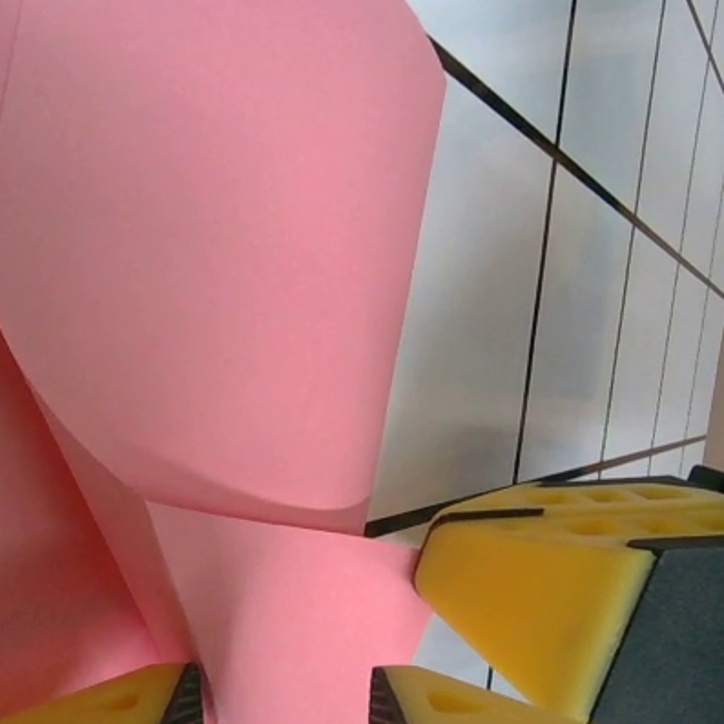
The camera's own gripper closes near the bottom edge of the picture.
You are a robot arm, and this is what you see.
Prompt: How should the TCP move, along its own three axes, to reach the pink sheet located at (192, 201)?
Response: Left: 0.013 m, up: 0.057 m and forward: 0.036 m

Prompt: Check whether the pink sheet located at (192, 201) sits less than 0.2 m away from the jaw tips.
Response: Yes

